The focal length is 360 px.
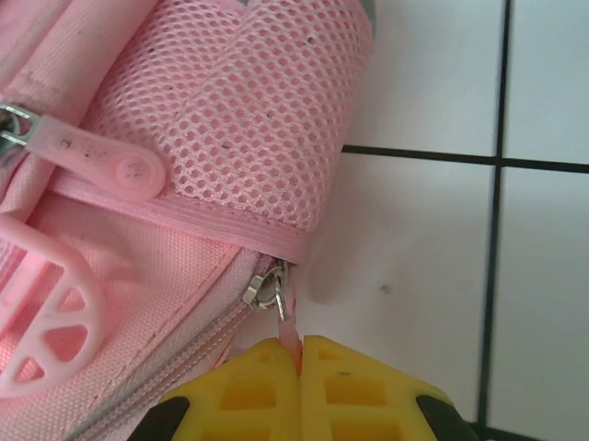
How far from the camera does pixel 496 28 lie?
163 millimetres

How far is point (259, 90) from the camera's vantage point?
0.098 metres

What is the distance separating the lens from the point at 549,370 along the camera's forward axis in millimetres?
122

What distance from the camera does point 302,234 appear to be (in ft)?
0.331

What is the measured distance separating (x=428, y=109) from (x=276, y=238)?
4.13 inches

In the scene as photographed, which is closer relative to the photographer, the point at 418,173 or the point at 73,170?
the point at 73,170

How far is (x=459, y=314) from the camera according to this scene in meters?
0.133

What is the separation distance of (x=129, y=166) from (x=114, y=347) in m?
0.044

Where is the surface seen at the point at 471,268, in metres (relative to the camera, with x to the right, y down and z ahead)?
(0.067, 0.017, 0.137)

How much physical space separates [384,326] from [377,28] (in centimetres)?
14.1

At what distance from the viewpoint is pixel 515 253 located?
0.443 ft

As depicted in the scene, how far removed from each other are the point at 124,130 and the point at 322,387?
7.8cm

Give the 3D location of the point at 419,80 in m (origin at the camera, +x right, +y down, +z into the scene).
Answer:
(0.057, -0.065, 0.164)

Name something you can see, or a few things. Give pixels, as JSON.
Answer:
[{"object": "mesh side pocket", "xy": [240, 110]}, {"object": "metal slider", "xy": [265, 290]}]

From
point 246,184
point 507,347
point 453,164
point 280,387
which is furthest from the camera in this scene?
point 453,164

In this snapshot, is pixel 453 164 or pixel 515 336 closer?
pixel 515 336

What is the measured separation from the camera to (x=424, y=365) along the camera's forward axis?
5.15 inches

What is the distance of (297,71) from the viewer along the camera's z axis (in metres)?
0.101
